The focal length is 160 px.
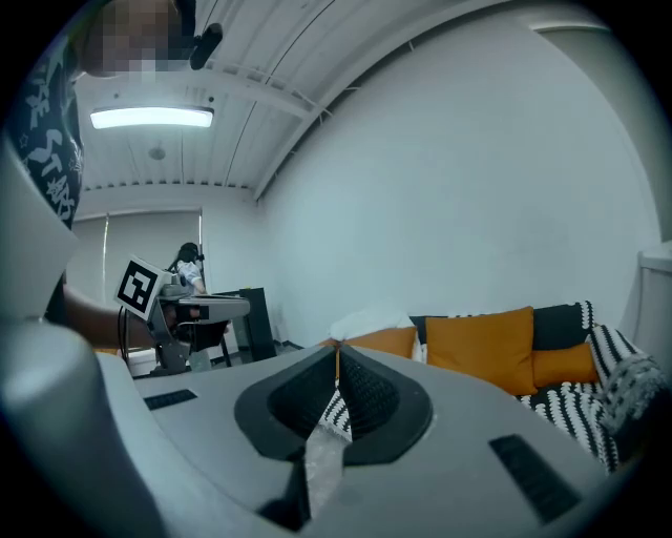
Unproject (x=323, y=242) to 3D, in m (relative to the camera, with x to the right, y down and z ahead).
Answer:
(-0.127, -0.254, 1.549)

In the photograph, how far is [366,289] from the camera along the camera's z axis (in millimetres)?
1216

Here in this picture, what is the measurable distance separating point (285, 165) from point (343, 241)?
1662mm

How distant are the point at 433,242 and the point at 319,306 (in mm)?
1275

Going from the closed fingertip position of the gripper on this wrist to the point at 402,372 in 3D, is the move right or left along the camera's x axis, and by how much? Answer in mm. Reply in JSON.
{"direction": "right", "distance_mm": 38}

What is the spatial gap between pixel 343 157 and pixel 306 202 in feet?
2.185

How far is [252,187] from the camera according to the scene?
8.691 ft

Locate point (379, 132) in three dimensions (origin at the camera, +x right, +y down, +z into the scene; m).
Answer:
(0.327, -1.030, 0.972)

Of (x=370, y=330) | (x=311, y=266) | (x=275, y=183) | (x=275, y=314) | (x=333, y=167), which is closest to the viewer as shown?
(x=370, y=330)

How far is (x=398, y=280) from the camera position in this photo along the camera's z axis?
1018 mm

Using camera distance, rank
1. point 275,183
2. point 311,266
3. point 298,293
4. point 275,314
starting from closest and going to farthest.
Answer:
point 311,266
point 298,293
point 275,183
point 275,314

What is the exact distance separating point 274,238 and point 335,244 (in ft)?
4.638

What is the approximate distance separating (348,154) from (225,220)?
7.612ft

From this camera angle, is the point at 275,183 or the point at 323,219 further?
the point at 275,183

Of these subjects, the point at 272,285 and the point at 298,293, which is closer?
the point at 298,293

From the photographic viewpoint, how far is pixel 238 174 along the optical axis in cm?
218.8

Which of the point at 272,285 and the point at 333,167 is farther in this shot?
the point at 272,285

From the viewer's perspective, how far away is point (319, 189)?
152.5cm

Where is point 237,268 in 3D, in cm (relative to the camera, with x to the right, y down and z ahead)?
(-165.1, 1.1, 239.6)

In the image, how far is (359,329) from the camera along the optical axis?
999 millimetres

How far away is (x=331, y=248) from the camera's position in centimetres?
148.0

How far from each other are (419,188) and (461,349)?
2.965 feet

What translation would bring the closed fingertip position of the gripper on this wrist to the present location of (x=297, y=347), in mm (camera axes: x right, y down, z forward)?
(-589, 1162, 2129)

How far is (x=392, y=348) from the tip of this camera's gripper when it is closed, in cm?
84.2

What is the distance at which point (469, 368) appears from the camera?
0.479 metres

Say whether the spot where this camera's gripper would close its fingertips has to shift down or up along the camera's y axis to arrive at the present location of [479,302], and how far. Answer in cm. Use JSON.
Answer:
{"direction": "down", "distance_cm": 13.1}

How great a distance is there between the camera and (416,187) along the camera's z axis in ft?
2.836
